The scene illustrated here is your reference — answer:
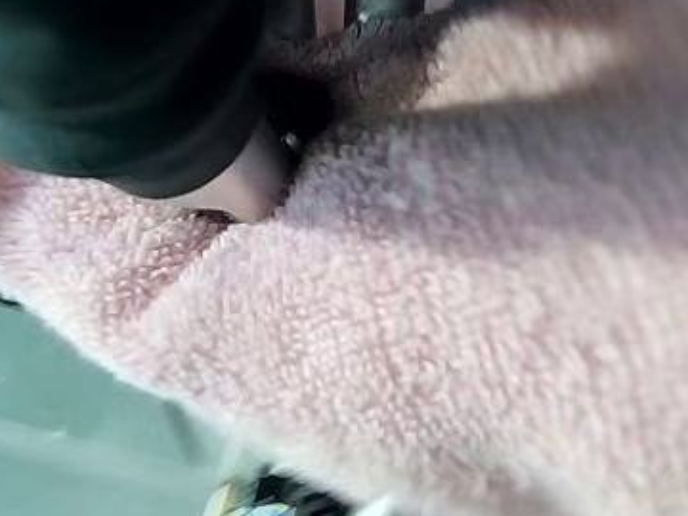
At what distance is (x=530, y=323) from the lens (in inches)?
4.04

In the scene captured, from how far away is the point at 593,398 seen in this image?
0.347 feet

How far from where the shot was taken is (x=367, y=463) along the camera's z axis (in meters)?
0.104

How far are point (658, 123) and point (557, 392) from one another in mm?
52

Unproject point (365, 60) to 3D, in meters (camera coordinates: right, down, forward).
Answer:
(0.004, -0.036, 0.108)

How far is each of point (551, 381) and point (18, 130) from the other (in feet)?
0.291

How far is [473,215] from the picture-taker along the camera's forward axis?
0.332 ft

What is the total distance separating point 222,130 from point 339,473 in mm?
63

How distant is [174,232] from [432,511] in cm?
7.0

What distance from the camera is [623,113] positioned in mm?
111

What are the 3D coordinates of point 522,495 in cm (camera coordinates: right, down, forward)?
(3.2, 4.3, 11.3)

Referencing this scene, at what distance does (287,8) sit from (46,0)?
0.067m

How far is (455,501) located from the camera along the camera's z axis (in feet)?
0.371

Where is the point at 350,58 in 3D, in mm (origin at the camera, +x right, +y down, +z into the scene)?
(1, -37, 108)

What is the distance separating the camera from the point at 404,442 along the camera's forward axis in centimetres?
10.4

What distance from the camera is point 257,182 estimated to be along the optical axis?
0.087m

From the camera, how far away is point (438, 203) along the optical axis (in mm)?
100
